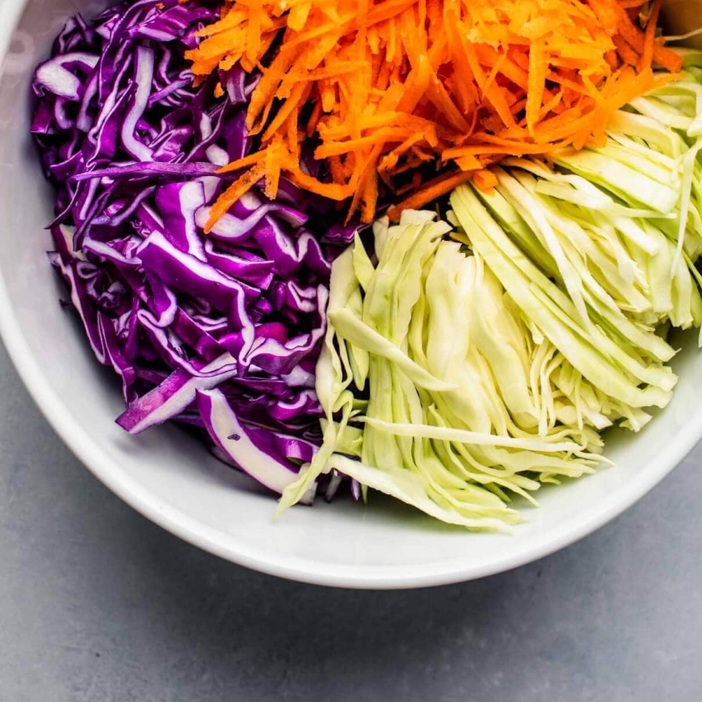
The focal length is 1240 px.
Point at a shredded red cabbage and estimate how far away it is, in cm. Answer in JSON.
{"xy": [159, 251], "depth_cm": 41.5}
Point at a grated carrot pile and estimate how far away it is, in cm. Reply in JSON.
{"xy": [415, 9], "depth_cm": 40.8}
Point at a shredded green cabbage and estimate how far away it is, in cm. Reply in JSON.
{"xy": [534, 310], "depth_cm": 42.5}
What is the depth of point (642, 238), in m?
0.42
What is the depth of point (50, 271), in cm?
43.4
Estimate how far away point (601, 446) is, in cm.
43.6
